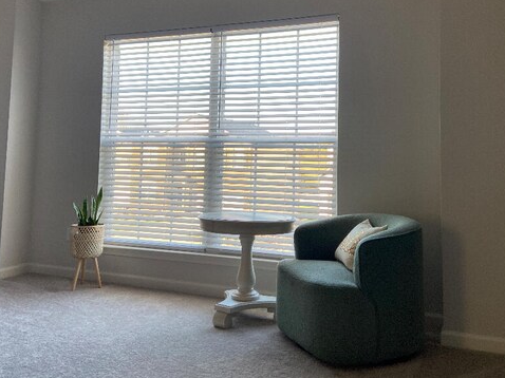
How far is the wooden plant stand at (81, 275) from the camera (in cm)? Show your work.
Edges: (97, 257), (98, 287)
Physical span ≈ 24.7 cm
Apparent span = √((98 - 97)² + (287 - 257)²) = 30 px
Focal length ≈ 510 px
Distance from the camera = focal length × physical span / apparent span = 510 × 24.7 / 30 = 419.9 cm
